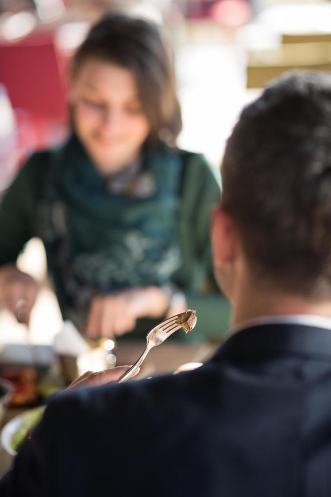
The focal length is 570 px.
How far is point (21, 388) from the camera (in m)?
1.177
